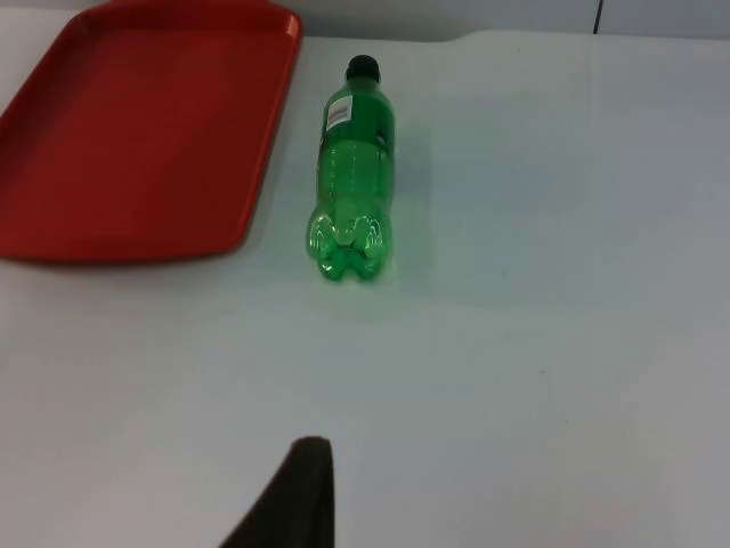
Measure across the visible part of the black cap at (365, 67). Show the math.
Physical span ≈ 2.6 cm
Edges: (348, 66), (378, 68)
Span in pixels = √((378 - 348)² + (68 - 66)²) = 30 px
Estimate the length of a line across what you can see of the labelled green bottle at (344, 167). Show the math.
Physical span ≈ 5.8 cm
Edges: (318, 167), (393, 169)
Span in pixels = √((393 - 318)² + (169 - 167)²) = 75 px
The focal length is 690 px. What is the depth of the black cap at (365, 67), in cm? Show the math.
Distance from the camera = focal length · physical span / span in pixels = 690 · 2.6 / 30 = 59.8 cm
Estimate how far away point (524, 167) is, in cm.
58.1
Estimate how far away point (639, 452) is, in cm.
41.2
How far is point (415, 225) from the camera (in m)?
0.545
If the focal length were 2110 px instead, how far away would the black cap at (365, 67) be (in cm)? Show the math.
Distance from the camera = focal length · physical span / span in pixels = 2110 · 2.6 / 30 = 182.9 cm
